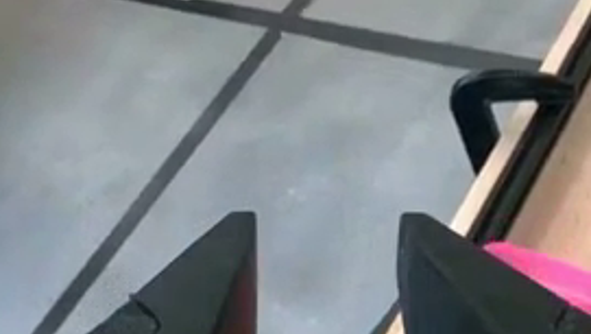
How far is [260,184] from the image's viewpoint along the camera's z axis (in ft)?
6.26

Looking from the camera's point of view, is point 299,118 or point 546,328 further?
point 299,118

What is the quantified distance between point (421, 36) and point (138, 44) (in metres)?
1.11

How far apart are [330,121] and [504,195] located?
141.2cm

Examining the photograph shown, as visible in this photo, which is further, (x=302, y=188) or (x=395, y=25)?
(x=395, y=25)

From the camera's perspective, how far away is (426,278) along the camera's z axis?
90mm

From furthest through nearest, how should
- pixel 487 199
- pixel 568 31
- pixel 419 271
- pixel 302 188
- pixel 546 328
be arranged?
pixel 302 188 > pixel 568 31 > pixel 487 199 > pixel 419 271 > pixel 546 328

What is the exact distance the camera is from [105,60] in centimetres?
260.4

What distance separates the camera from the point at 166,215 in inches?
77.91

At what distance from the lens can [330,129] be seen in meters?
1.92

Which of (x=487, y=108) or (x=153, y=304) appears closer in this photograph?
(x=153, y=304)

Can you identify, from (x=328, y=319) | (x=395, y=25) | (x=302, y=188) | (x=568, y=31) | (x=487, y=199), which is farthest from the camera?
(x=395, y=25)

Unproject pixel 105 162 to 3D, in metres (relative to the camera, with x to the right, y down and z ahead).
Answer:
(-0.606, -0.015, 2.236)

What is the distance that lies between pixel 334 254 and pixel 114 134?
989 mm

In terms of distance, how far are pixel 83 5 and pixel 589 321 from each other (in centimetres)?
309.9

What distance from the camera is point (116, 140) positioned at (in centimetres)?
228.8

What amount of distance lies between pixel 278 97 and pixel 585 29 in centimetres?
152.5

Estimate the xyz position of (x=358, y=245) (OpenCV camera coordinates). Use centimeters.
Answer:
(14.5, 18.0, 165.7)

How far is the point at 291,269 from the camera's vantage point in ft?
5.57

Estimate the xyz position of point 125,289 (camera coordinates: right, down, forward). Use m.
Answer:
(-0.452, 0.322, 1.876)

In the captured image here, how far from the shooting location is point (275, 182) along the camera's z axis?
188.5 cm

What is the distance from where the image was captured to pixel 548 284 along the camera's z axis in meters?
0.48

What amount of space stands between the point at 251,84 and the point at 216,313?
212.9 cm
